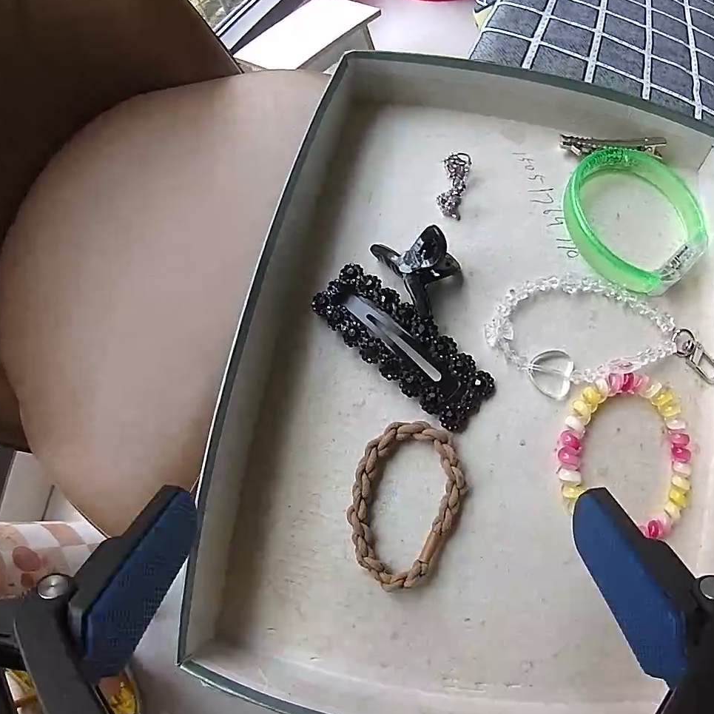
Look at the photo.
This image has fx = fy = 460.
How long is the black beaded clip at (406, 345) at its longest point?
[1] 11.8 centimeters
[2] 5.5 centimeters
[3] 17.3 centimeters
[4] 8.1 centimeters
4
Hey, how wide's the black beaded clip at (406, 345)?
[1] 2.9 centimeters
[2] 4.4 centimeters
1
Between the shallow white box at (504, 652) and the black beaded clip at (406, 345), how far is it?
[1] 31.8 centimeters
[2] 13.5 centimeters
[3] 20.7 centimeters
2
